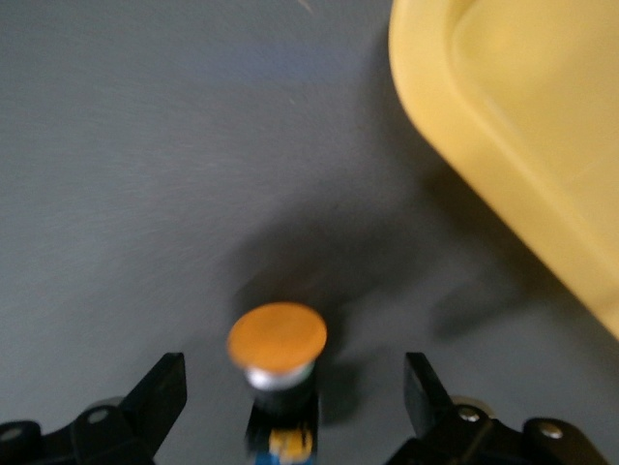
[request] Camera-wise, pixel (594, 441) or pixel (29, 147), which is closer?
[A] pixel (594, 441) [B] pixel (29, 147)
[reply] [B] pixel (29, 147)
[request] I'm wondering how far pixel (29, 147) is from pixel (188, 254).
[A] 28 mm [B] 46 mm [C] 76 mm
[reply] [C] 76 mm
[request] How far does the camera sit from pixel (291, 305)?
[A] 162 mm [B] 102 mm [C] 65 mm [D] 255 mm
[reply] [A] 162 mm
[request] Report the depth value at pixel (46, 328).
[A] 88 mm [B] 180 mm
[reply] [B] 180 mm
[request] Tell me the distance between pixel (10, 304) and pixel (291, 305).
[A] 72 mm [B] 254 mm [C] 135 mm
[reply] [C] 135 mm
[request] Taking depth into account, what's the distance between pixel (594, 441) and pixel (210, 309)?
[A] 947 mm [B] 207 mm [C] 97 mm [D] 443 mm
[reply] [B] 207 mm
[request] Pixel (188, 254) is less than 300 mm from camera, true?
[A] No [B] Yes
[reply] [B] Yes
